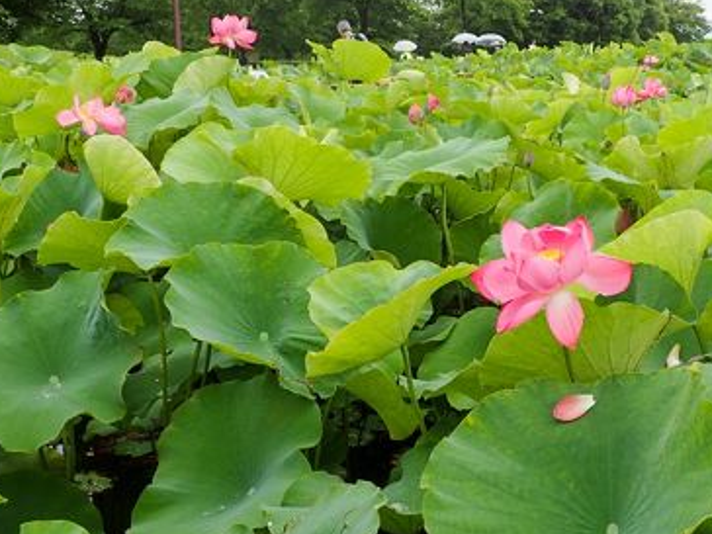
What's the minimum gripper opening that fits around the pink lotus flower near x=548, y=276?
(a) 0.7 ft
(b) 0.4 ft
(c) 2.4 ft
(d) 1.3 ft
a
